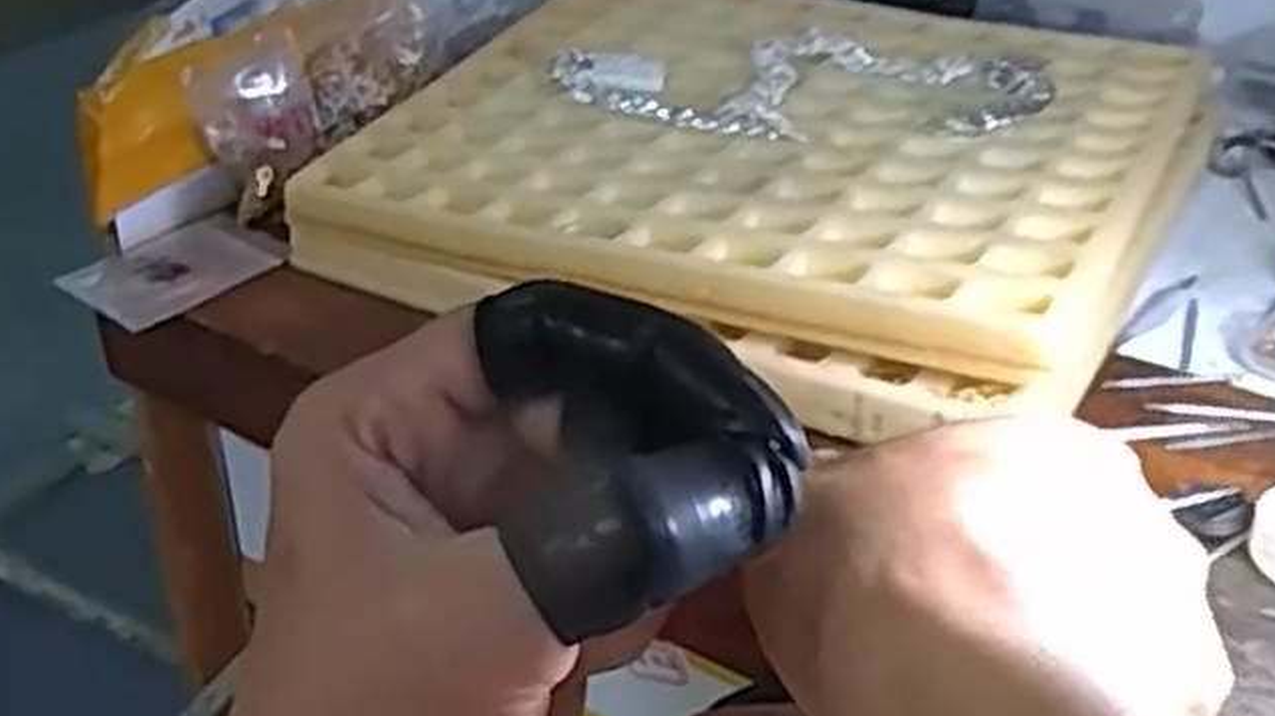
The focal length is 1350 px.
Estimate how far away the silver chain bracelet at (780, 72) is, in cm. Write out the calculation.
Edges: (560, 92), (1048, 76)
Physical size ~ 18.6 cm
Apparent size = sqrt((1048 - 560)**2 + (92 - 76)**2) = 488 px
Depth = focal length * physical size / apparent size = 1350 * 18.6 / 488 = 51.5 cm
